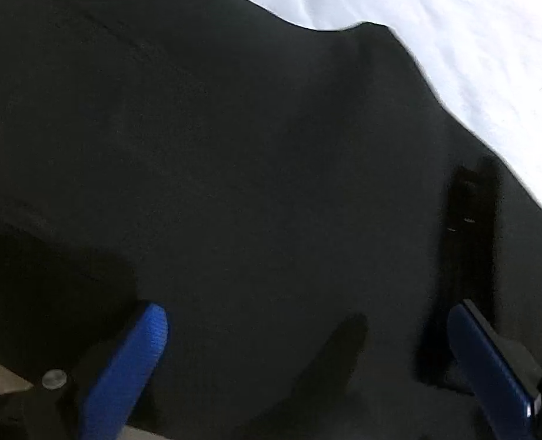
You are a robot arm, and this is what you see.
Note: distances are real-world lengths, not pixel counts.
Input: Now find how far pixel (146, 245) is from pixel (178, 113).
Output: roughly 6.5cm
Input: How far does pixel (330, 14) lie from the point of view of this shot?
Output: roughly 23.5cm
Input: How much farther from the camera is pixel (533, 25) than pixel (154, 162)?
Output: roughly 21.1cm
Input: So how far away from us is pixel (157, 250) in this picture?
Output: roughly 15.1cm
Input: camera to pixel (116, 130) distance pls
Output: roughly 16.0cm
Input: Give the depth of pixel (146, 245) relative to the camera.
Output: roughly 15.1cm
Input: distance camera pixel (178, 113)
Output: roughly 16.9cm
